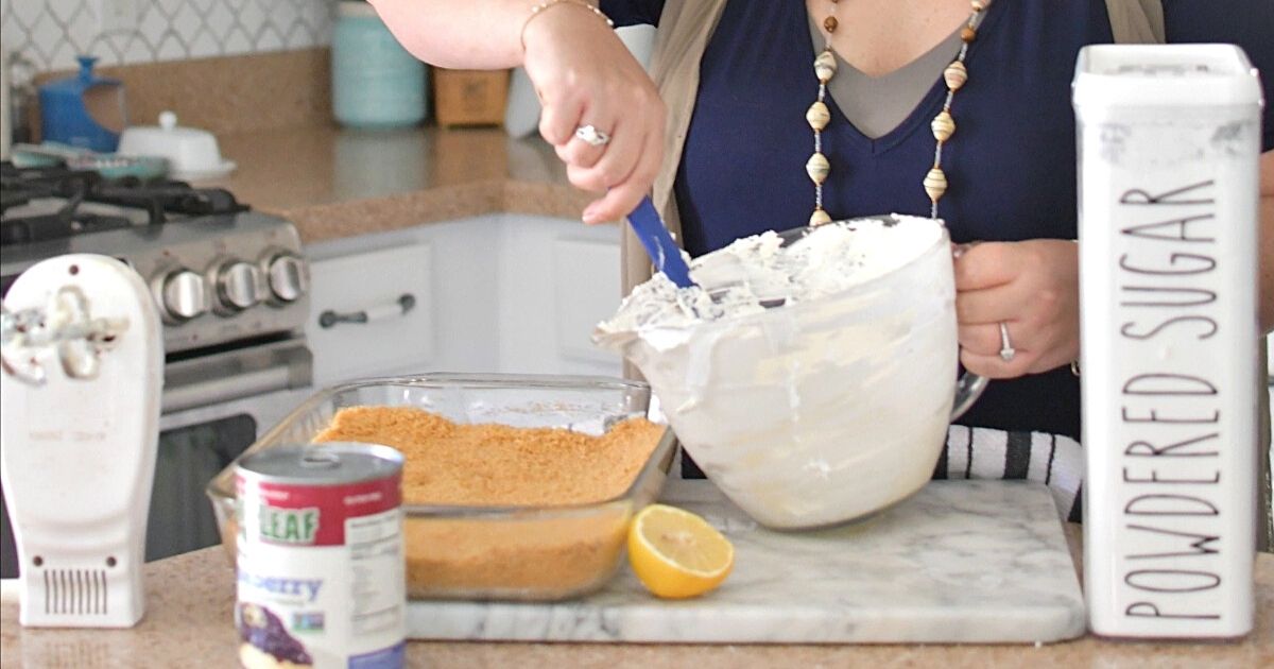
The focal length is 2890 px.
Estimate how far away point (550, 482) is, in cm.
165.7
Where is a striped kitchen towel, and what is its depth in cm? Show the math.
Location: (1017, 461)
Opposite edges: (947, 445), (1083, 477)
Apparent span = √((1083 − 947)² + (477 − 445)²) = 140 px
True span ≈ 8.8 cm
Depth = focal length × true span ÷ apparent span = 2890 × 8.8 ÷ 140 = 181.7 cm
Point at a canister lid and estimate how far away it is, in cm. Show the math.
Location: (1164, 75)
Opposite edges: (1077, 75), (1257, 78)
Apparent span = √((1257 − 1077)² + (78 − 75)²) = 180 px
True span ≈ 9.4 cm
Depth = focal length × true span ÷ apparent span = 2890 × 9.4 ÷ 180 = 150.9 cm
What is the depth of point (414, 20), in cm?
184.7
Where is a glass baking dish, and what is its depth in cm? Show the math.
Location: (493, 530)
Opposite edges: (225, 469), (654, 499)
Apparent span = √((654 − 225)² + (499 − 469)²) = 430 px
True span ≈ 23.5 cm
Depth = focal length × true span ÷ apparent span = 2890 × 23.5 ÷ 430 = 157.9 cm
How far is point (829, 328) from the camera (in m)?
1.59
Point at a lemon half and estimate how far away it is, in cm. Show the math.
Location: (676, 552)
Opposite edges: (629, 528), (727, 575)
Apparent span = √((727 − 629)² + (575 − 528)²) = 109 px
True span ≈ 6.0 cm
Depth = focal length × true span ÷ apparent span = 2890 × 6.0 ÷ 109 = 159.1 cm
